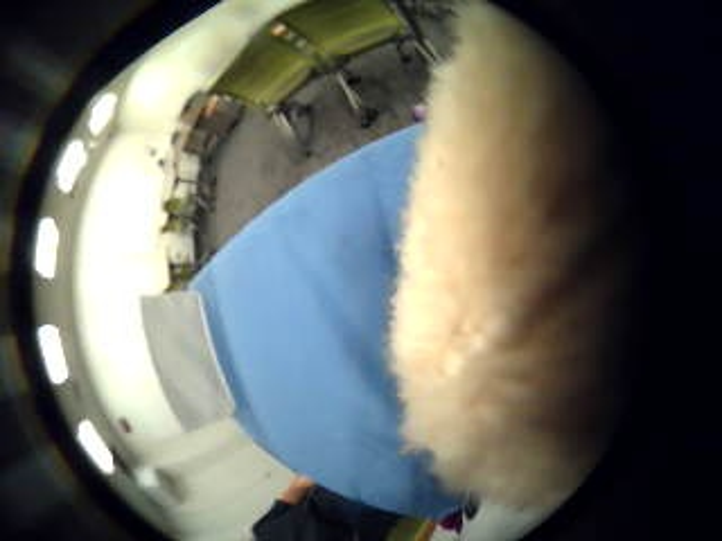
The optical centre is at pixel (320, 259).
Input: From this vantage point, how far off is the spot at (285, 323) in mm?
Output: 183 mm
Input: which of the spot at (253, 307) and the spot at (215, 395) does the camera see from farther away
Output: The spot at (215, 395)
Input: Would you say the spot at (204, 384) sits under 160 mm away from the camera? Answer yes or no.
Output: No
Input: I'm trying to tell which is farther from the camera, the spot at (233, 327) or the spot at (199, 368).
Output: The spot at (199, 368)
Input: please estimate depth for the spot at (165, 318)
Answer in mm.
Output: 301 mm
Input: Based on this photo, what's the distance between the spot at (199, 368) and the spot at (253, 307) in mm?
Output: 291 mm
